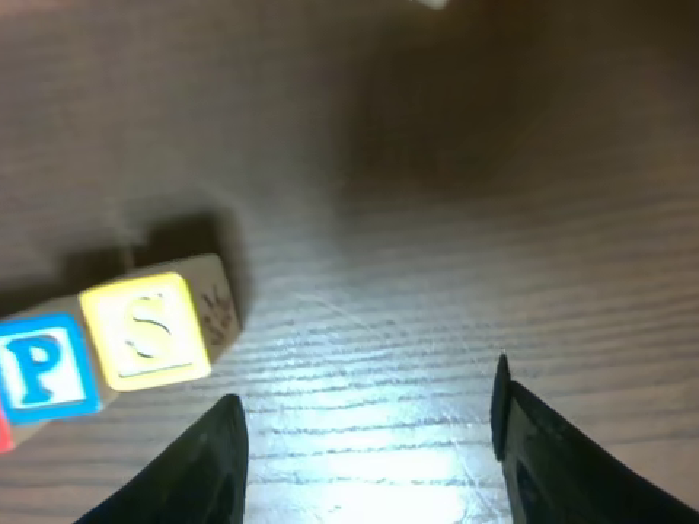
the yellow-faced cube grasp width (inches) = 1.2
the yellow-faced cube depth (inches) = 5.1
